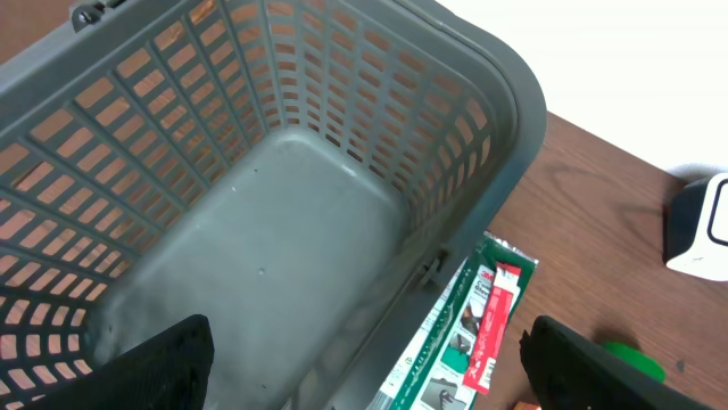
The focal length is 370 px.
**Question:** the move, not forward, that aims the claw at the basket near (499, 103), in inches? Leave out the unit. Use signs: + is right and up. If it isn't there, say 'not visible'.
**Answer:** 4, 1

